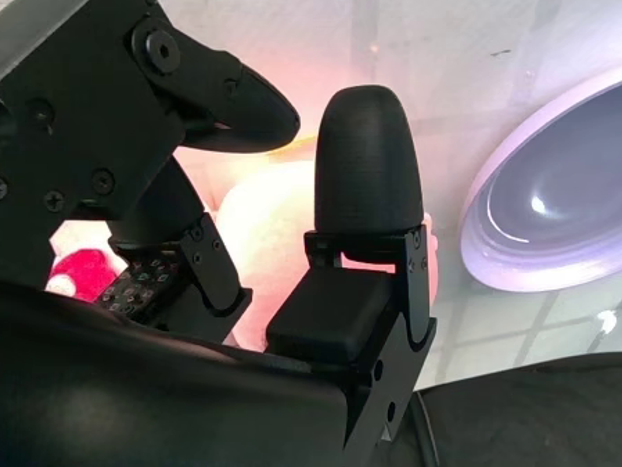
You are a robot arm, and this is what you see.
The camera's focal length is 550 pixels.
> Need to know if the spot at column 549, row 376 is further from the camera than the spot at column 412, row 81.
yes
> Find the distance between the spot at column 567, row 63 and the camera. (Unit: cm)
approximately 27.3 cm
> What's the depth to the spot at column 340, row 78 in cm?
approximately 25.8 cm
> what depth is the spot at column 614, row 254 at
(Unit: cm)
approximately 38.4 cm
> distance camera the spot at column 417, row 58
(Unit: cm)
approximately 25.7 cm
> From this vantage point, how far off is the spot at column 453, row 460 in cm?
approximately 82.4 cm
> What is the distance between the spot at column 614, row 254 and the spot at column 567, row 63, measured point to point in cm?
approximately 17.8 cm
